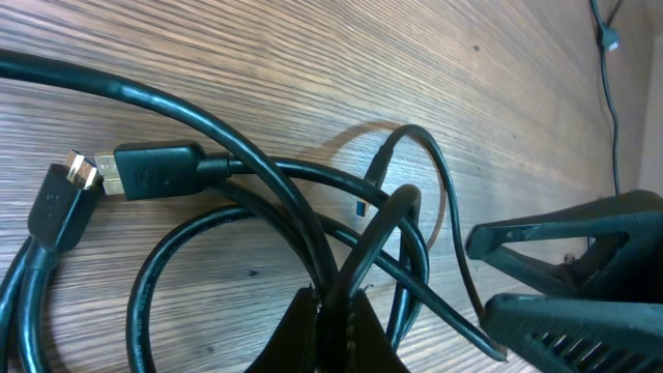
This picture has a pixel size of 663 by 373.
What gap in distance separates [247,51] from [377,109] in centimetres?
8.3

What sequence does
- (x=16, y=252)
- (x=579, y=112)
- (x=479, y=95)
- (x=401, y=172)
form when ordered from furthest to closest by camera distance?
(x=579, y=112)
(x=479, y=95)
(x=401, y=172)
(x=16, y=252)

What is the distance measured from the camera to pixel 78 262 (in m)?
0.11

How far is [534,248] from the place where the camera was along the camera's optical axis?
0.38 m

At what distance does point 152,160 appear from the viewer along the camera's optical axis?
96 mm

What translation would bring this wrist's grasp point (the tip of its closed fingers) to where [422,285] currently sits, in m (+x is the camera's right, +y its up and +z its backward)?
(0.033, -0.001, -0.024)

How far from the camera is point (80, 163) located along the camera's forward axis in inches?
3.79

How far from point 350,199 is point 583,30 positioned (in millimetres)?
445

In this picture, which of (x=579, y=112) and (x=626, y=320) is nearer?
(x=626, y=320)

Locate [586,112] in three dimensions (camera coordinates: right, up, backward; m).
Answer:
(0.352, 0.103, -0.461)

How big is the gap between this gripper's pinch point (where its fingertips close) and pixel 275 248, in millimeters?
69

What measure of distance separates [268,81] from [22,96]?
0.08 meters

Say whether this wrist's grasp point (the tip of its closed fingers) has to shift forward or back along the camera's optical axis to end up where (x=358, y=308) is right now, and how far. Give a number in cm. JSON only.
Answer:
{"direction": "back", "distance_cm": 1.7}

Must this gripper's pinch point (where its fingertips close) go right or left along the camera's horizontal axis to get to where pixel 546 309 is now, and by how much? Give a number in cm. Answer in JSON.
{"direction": "right", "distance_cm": 7.3}

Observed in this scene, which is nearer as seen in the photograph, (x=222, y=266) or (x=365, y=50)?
(x=222, y=266)

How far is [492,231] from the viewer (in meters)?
0.15

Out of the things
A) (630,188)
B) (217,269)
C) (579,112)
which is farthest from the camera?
(630,188)

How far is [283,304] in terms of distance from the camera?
165 millimetres

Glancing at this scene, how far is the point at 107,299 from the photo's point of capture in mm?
117

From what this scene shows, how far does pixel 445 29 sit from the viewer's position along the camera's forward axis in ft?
0.77

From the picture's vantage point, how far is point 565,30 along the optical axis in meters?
0.39

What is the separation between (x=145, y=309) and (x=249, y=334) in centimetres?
5.3

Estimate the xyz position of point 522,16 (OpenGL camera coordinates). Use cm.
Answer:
(17.8, 16.0, -31.2)

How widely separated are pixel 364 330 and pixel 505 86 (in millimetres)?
296

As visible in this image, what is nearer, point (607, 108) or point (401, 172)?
point (401, 172)

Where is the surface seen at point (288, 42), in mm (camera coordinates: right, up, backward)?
(-20, 67, -155)

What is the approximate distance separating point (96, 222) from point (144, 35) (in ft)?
0.22
